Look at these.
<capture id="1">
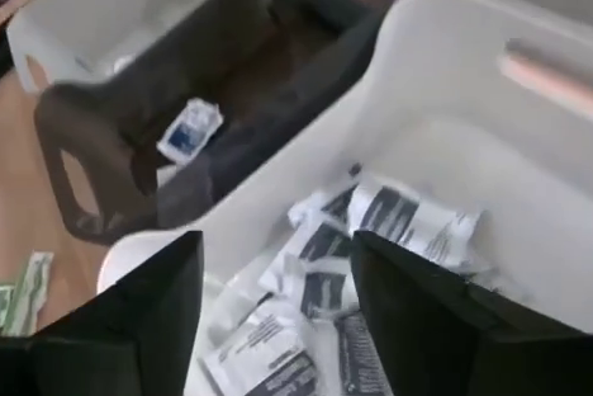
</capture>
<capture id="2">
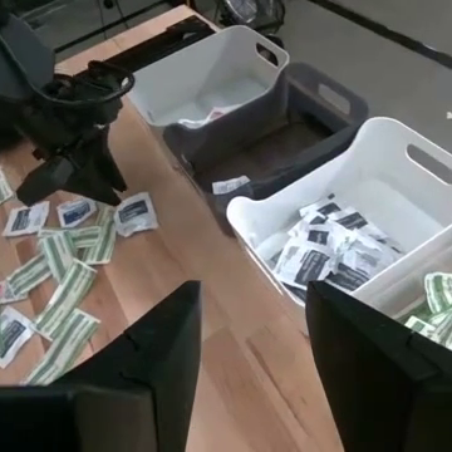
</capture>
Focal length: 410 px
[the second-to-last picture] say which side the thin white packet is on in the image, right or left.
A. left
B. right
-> B
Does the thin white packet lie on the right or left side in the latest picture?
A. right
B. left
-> B
